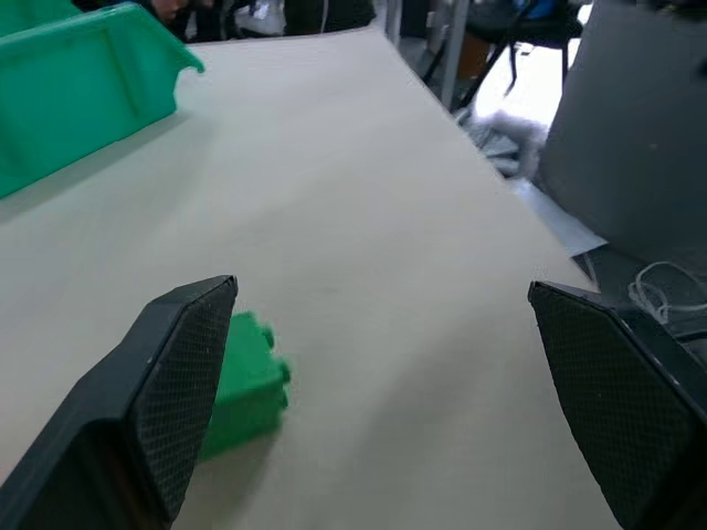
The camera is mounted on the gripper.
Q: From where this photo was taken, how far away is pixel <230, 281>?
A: 10 centimeters
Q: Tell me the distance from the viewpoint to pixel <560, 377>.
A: 9 centimeters
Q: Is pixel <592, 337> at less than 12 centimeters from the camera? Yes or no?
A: Yes
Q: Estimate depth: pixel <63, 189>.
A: 29 centimeters
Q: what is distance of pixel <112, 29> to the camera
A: 30 centimeters
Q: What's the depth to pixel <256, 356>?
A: 14 centimeters
